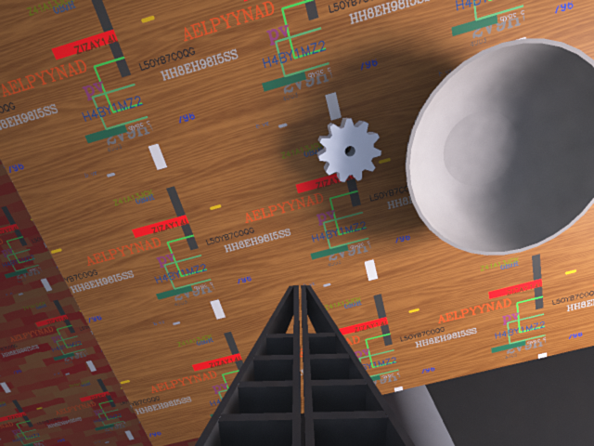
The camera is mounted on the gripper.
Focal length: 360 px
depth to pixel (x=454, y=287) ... 369mm
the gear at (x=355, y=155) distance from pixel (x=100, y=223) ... 245mm
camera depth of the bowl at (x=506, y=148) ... 321mm
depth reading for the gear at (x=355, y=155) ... 302mm
